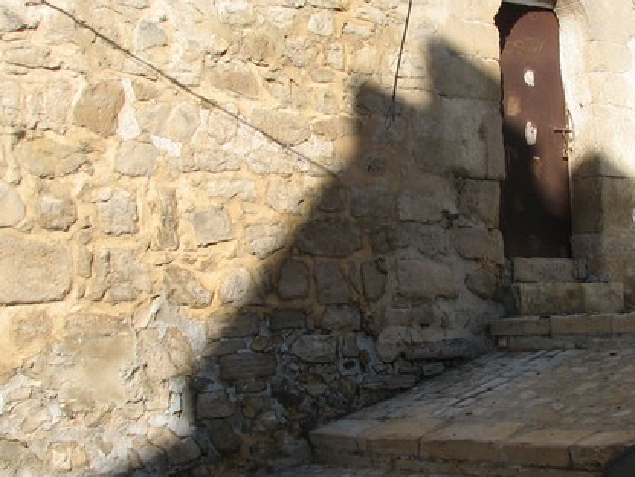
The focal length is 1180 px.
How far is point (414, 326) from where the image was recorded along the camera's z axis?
6876 mm

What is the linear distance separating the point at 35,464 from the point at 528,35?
4.49 m

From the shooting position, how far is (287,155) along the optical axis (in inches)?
256

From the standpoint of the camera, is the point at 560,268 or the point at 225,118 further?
the point at 560,268

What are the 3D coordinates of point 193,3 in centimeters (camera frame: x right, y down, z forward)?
(-65, -123, 625)

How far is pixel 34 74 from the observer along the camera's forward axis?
5.71 meters

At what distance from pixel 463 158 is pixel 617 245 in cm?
150

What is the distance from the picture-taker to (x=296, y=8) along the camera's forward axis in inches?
261

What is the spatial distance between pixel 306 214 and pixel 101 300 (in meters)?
1.31

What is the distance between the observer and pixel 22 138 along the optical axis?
5634mm

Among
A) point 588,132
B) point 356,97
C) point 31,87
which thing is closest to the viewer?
point 31,87

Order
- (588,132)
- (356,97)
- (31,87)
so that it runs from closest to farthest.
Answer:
1. (31,87)
2. (356,97)
3. (588,132)

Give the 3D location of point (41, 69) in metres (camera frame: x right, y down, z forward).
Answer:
(-1.31, -0.81, 5.74)

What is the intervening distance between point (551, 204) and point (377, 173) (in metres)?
1.75

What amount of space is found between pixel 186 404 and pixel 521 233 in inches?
114

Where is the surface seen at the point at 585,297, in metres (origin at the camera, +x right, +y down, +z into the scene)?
(1.74, 0.38, 7.52)

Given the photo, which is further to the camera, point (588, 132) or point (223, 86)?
point (588, 132)

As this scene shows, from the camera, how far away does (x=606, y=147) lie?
8059 mm

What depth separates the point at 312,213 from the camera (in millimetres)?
6548

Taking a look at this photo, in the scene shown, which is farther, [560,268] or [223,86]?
[560,268]

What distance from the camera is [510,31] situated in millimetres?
7966

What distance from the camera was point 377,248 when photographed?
267 inches

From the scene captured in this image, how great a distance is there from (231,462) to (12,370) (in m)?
1.25
